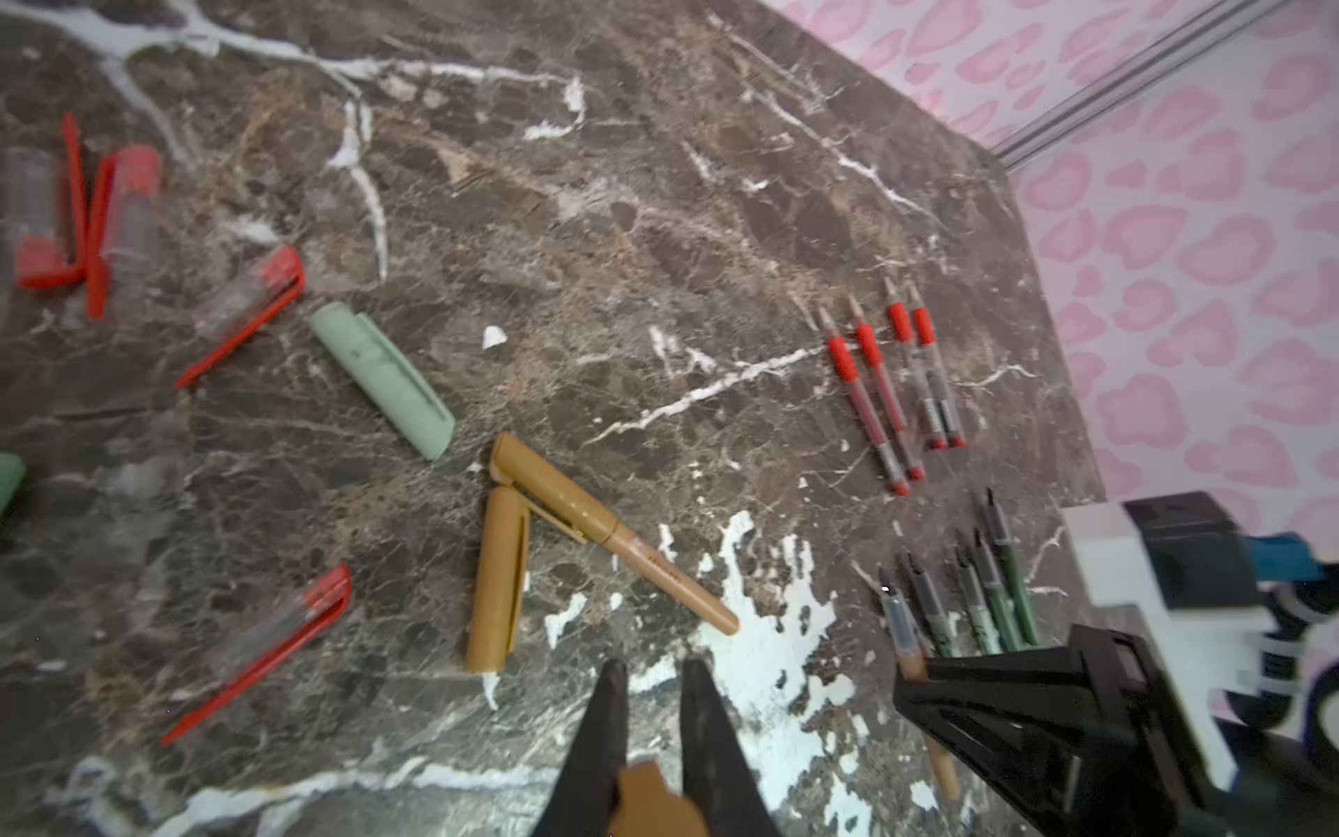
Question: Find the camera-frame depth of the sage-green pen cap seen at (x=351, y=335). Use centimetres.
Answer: 15.7

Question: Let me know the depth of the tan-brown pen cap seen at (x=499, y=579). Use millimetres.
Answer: 166

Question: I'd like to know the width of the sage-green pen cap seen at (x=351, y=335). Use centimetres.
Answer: 1.7

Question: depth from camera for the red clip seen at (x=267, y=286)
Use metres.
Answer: 0.152

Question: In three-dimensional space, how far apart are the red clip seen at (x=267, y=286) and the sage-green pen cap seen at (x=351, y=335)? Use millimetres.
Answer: 28

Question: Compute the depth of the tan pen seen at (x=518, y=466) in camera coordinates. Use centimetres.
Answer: 17.8

